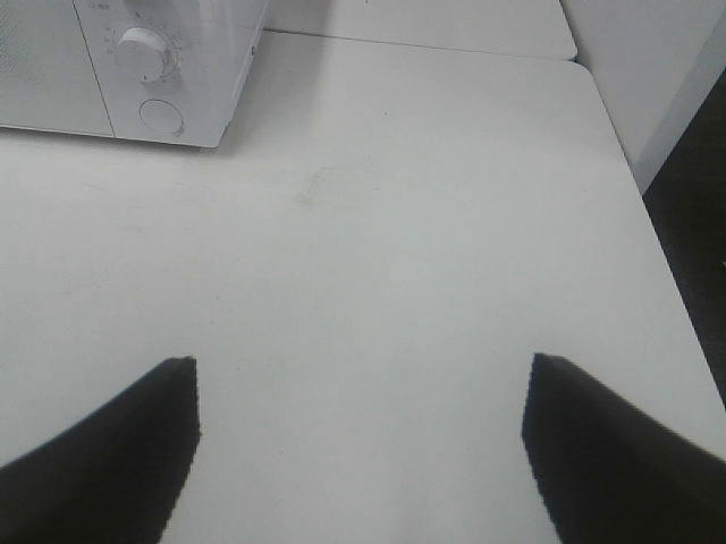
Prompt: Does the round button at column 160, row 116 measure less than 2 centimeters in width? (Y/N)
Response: N

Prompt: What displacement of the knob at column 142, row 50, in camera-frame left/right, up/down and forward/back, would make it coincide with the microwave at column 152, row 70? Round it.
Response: right by 0 centimeters, then down by 1 centimeter, then forward by 1 centimeter

